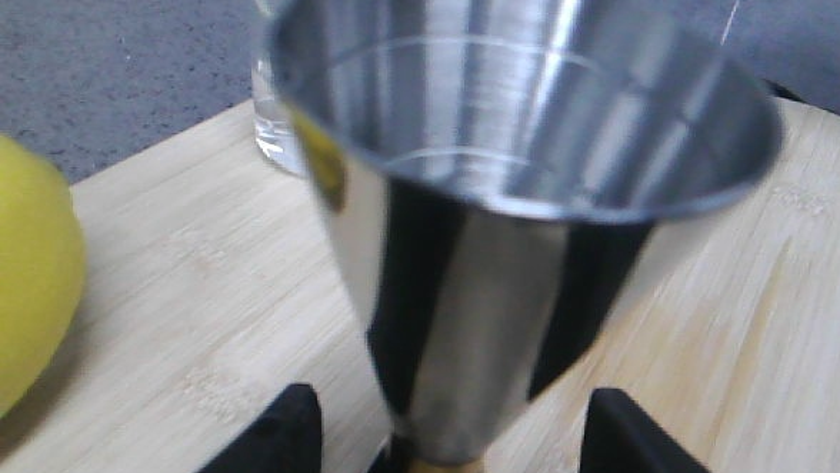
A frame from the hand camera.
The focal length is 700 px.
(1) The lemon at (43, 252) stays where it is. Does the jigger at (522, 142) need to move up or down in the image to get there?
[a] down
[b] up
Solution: a
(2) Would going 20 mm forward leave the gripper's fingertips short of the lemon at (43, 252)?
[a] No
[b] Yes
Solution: b
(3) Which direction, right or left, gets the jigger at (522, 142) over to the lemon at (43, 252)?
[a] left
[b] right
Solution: a
